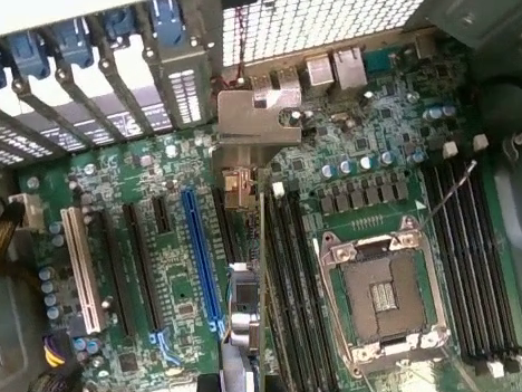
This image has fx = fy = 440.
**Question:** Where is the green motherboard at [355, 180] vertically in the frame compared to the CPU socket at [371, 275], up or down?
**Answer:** up

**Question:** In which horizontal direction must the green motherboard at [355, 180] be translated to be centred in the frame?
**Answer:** left

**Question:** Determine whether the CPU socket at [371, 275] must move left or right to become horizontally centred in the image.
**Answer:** left

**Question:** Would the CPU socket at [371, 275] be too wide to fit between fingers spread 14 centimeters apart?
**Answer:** no

